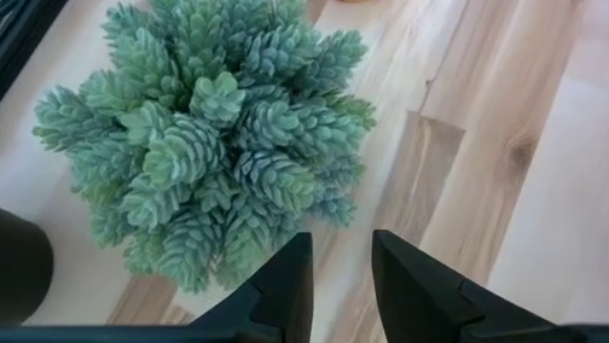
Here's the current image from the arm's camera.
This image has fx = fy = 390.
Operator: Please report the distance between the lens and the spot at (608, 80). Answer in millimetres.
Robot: 255 millimetres
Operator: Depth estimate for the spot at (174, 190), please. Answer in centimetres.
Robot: 14.2 centimetres
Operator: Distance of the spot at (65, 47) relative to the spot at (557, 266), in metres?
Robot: 0.407 metres
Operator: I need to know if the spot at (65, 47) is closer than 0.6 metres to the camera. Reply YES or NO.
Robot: YES
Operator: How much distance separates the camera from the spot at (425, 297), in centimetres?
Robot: 6.8 centimetres
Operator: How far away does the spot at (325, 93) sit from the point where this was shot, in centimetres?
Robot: 17.8 centimetres
